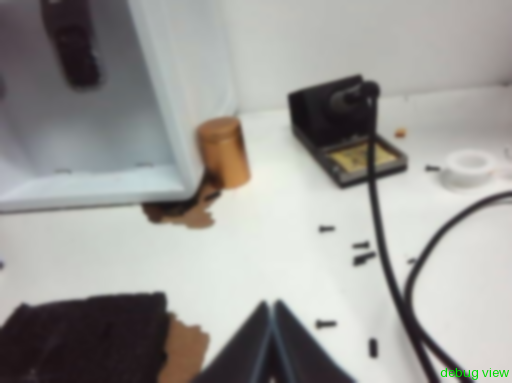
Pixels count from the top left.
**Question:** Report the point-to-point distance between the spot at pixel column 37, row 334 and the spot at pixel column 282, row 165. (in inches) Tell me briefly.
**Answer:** Just about 11.5 in.

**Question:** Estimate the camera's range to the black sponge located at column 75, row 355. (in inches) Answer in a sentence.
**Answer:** It's about 9.7 in away.

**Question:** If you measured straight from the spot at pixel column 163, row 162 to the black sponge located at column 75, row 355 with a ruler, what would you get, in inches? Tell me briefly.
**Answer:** approx 10.1 in

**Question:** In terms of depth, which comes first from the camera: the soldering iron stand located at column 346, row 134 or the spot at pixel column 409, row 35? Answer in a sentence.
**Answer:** It looks like the soldering iron stand located at column 346, row 134 is nearer.

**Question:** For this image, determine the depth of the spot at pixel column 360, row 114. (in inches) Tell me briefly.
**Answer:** 17.9 in or so.

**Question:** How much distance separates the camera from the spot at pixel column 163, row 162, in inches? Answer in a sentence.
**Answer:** It's roughly 18.4 in from the lens.

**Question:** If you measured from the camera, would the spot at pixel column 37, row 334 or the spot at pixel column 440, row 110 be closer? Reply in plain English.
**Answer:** The spot at pixel column 37, row 334, by the look of it.

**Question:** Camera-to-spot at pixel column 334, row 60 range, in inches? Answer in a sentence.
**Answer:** The spot at pixel column 334, row 60 sits about 22.8 in away.

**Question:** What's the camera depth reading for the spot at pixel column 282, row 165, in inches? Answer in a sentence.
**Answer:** I'd estimate 18.6 in.

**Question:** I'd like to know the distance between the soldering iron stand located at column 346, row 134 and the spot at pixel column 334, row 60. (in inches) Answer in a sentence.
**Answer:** The distance is about 6.4 in.

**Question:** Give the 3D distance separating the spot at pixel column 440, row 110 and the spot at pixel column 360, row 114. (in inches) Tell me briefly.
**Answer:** ~5.3 in

